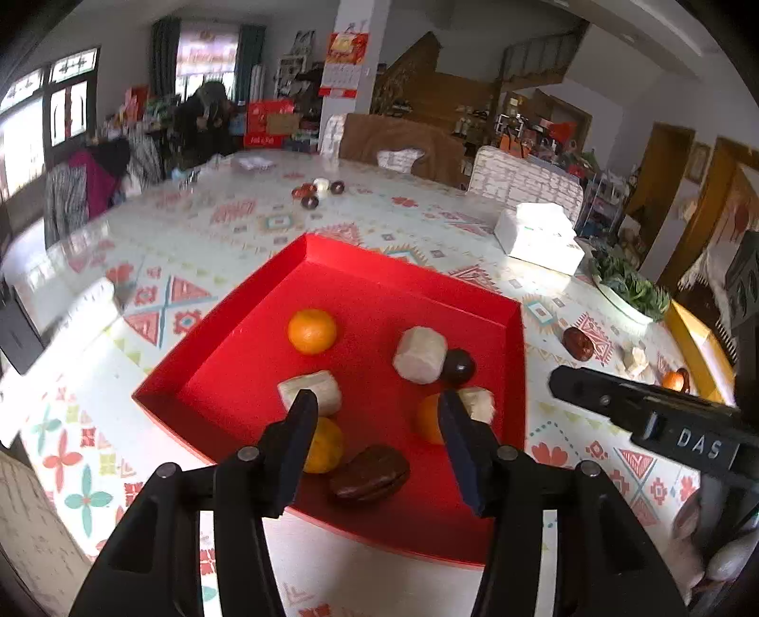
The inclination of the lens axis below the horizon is 41°.
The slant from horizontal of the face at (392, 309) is 1°.
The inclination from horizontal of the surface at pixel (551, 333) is 0°.
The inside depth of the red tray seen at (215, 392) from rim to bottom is 2.8 centimetres.
